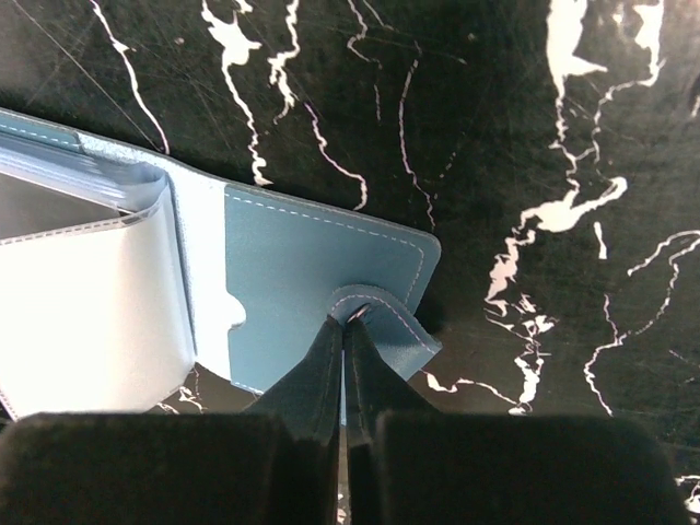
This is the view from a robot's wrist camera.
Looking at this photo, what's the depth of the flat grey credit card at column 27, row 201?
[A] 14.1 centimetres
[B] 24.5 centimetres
A
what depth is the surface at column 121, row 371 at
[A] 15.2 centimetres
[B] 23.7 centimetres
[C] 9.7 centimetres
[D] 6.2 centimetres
A
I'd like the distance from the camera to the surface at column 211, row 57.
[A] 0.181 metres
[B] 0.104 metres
B
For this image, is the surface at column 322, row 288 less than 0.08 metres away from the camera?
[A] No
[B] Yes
A
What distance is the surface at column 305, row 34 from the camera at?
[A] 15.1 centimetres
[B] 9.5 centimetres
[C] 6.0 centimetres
B
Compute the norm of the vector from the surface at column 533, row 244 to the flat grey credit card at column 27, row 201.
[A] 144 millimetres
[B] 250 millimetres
A
